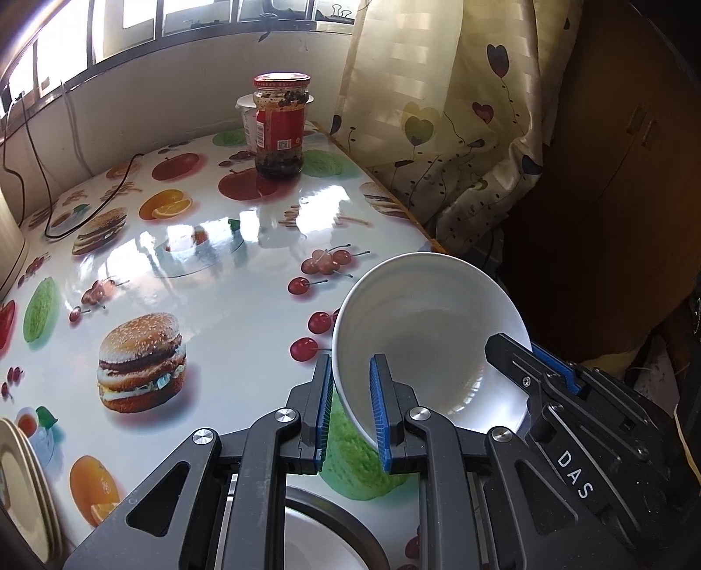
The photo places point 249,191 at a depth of thirty centimetres.
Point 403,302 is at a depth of fifteen centimetres.
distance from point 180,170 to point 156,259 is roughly nineteen centimetres
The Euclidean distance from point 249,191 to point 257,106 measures eleven centimetres.
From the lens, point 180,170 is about thirty-two centimetres away.
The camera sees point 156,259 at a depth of twenty-two centimetres.
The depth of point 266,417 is seven centimetres.
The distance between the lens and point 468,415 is fourteen centimetres.
